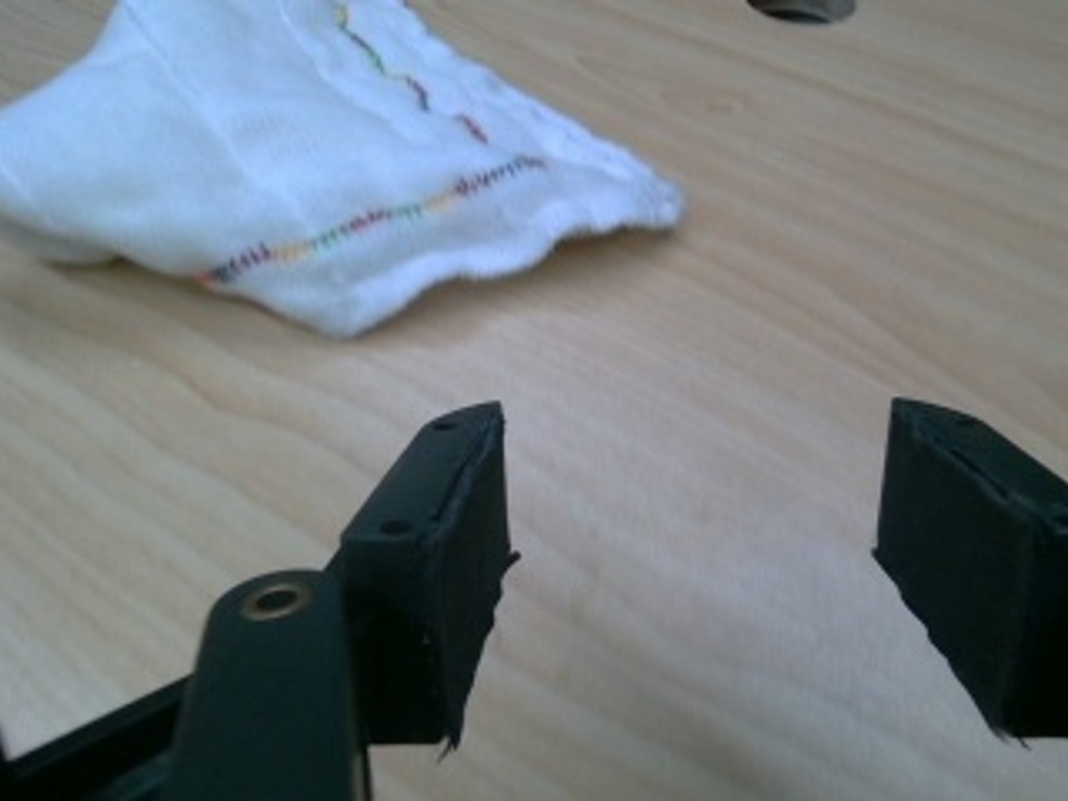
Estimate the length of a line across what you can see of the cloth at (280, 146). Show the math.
True size ≈ 16.2 cm
Endpoints: (46, 85), (604, 231)
Apparent size = √((604 − 46)² + (231 − 85)²) = 577 px
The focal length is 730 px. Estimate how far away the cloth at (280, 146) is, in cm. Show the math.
Depth = focal length × true size ÷ apparent size = 730 × 16.2 ÷ 577 = 20.5 cm
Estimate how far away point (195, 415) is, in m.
0.18
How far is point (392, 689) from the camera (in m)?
0.07
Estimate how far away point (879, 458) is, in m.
0.18
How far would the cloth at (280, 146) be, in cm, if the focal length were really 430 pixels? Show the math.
Depth = focal length × true size ÷ apparent size = 430 × 16.2 ÷ 577 = 12.1 cm
